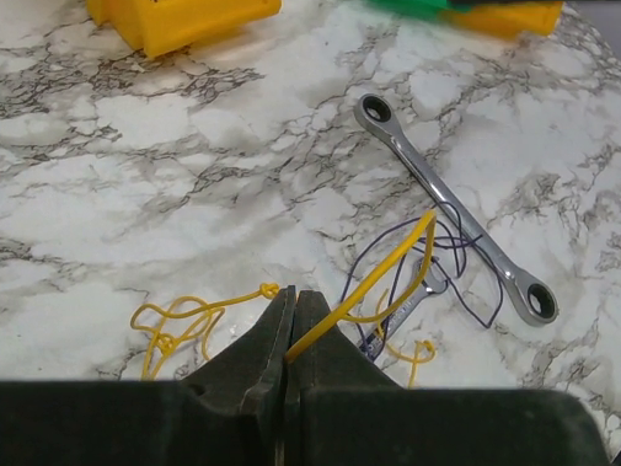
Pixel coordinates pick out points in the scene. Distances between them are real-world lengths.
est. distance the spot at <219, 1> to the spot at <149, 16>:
5.8 cm.
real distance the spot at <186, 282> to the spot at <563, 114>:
46.2 cm.
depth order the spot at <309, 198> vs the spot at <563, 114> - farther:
The spot at <563, 114>.
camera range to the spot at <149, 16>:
29.2 cm.
